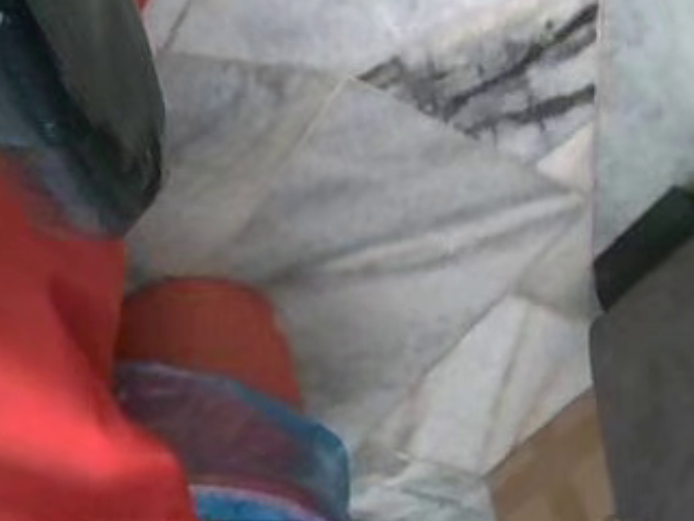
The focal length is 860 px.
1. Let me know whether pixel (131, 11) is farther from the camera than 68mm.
yes
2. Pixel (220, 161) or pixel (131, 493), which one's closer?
pixel (131, 493)
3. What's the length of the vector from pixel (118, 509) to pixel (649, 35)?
585mm
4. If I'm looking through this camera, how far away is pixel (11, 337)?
341mm
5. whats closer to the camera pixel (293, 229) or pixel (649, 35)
pixel (649, 35)
